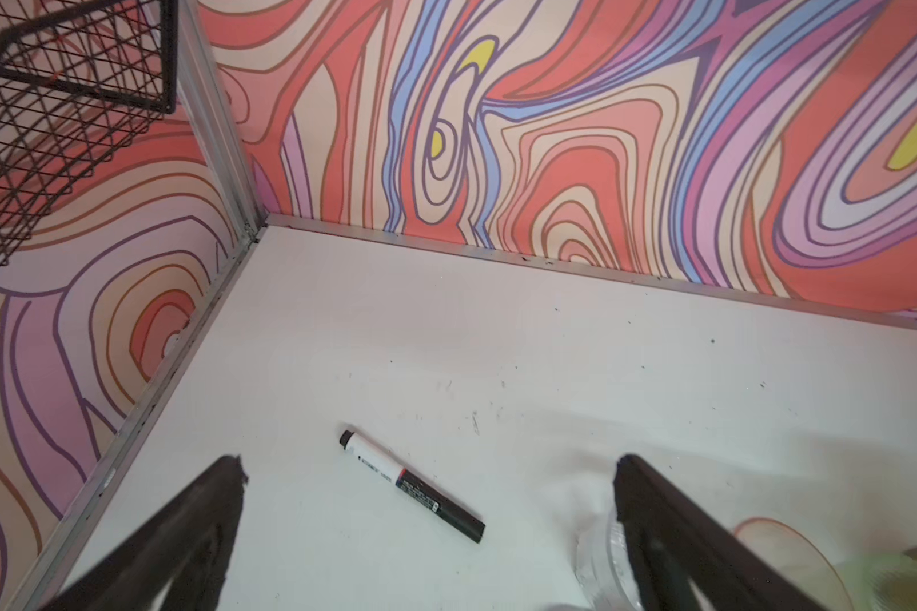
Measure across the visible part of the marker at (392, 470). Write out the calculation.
Actual size ≈ 14.4 cm
Endpoints: (341, 435), (482, 533)
Size in the image = √((482 - 341)² + (533 - 435)²) = 172 px
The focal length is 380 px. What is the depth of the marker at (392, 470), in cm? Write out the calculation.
Depth = focal length × actual size / size in the image = 380 × 14.4 / 172 = 31.8 cm
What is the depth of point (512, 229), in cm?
52.4
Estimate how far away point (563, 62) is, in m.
0.387
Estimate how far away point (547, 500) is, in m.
0.345
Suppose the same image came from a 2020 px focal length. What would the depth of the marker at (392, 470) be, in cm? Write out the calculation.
Depth = focal length × actual size / size in the image = 2020 × 14.4 / 172 = 169.1 cm
